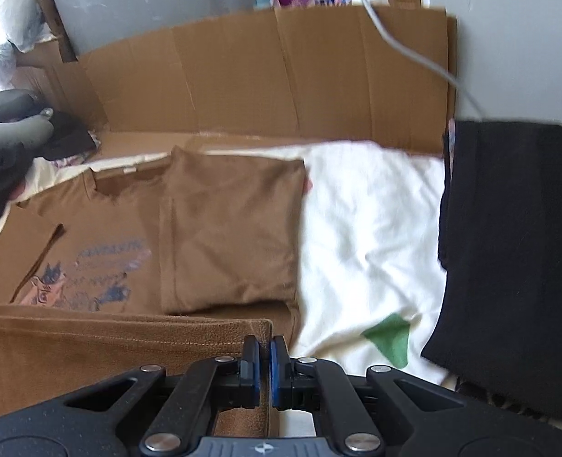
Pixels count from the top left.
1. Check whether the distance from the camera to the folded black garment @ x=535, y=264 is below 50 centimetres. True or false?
true
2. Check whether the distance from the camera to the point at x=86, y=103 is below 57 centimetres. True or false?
false
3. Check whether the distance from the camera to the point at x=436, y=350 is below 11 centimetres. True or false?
false
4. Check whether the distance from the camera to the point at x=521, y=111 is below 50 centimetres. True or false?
true
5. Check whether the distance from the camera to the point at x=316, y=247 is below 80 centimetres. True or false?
true
